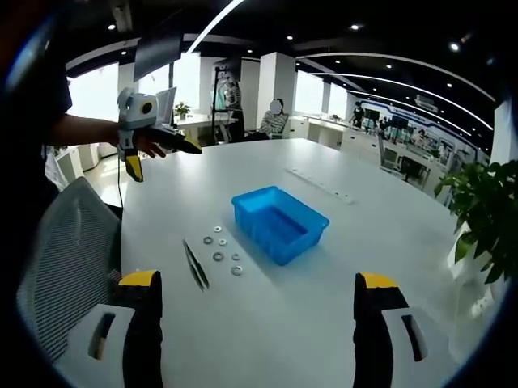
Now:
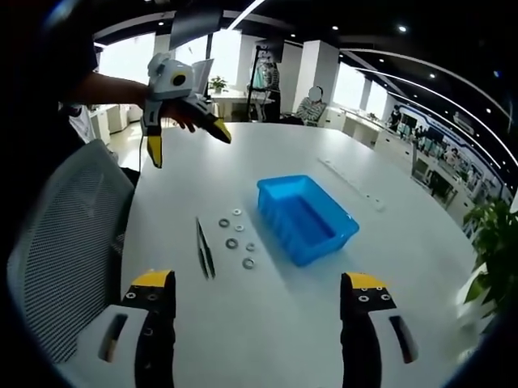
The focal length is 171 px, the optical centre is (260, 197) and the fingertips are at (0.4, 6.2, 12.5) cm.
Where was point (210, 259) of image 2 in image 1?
[202, 273]
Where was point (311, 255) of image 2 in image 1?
[290, 254]
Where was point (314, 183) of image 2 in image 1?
[283, 192]
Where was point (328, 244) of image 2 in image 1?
[304, 242]
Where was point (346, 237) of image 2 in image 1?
[319, 232]
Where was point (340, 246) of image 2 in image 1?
[315, 242]
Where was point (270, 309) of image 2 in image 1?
[263, 307]
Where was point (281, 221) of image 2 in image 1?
[258, 230]
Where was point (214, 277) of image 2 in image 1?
[209, 288]
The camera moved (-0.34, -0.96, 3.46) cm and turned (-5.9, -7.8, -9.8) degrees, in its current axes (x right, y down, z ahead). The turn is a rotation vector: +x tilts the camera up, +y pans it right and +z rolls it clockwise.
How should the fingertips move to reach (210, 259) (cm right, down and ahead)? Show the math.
Match in image 1: (202, 273)
Lens distortion: too large to triangulate
Estimated depth ≈ 23.0 cm
Right of the camera ≈ -7.3 cm
Down from the camera ≈ 9.1 cm
Offset = (right, down, depth) - fingertips = (-7.3, 9.1, 23.0) - (0.4, 6.2, 12.5) = (-7.7, 2.9, 10.5) cm
If I closed now, would that point be between the fingertips? no
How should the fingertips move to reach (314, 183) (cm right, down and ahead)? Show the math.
Match in image 1: (283, 192)
Lens distortion: small
Without the rotation = (283, 192) rotated by (5.9, 7.8, 9.8) degrees = (310, 180)
Shift in x = 310 - 314 = -4 px, too small to triangulate
Estimated depth ≈ 33.9 cm
Right of the camera ≈ 11.1 cm
Down from the camera ≈ -2.8 cm
Offset = (right, down, depth) - fingertips = (11.1, -2.8, 33.9) - (0.4, 6.2, 12.5) = (10.7, -9.0, 21.4) cm
If I closed now, would that point be between the fingertips? no
